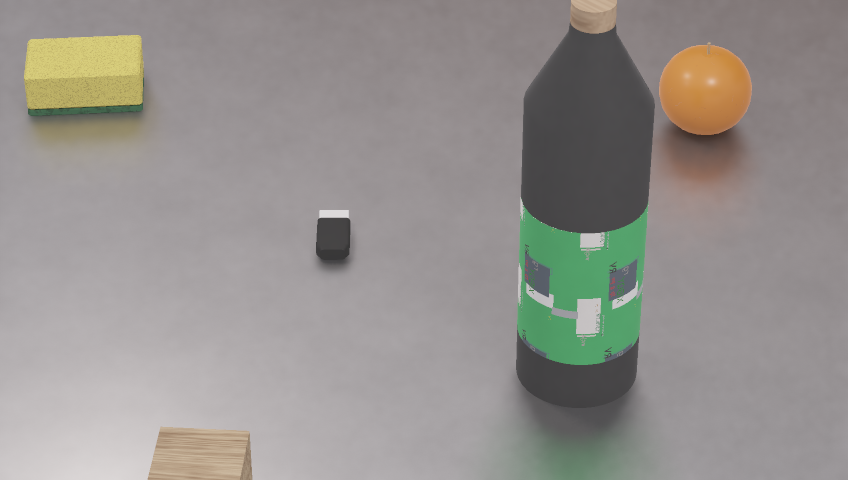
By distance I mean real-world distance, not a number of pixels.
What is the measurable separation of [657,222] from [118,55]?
1.581 ft

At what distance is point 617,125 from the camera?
155.2 centimetres

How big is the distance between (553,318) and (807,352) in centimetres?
21.5

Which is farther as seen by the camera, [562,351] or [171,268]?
[171,268]

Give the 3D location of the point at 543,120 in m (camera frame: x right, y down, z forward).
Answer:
(0.079, -0.079, 1.562)

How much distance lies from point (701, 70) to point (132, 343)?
1.714ft

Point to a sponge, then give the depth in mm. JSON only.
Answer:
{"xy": [84, 75], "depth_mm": 1973}

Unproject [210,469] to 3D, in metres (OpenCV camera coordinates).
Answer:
(-0.140, 0.150, 1.548)

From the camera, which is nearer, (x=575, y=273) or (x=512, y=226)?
(x=575, y=273)

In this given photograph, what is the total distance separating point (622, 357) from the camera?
1.676m

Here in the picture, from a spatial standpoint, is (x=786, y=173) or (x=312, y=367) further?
(x=786, y=173)

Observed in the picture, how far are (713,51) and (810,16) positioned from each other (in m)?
0.215

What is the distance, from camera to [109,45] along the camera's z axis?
2.009 m

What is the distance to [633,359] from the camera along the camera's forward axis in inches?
66.66

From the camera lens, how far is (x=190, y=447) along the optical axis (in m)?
1.565

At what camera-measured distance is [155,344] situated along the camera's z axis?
5.734ft

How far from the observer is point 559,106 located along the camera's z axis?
61.19 inches

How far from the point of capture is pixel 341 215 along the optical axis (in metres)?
1.858

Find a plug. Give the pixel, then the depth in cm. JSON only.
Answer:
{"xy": [333, 235], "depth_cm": 183.4}
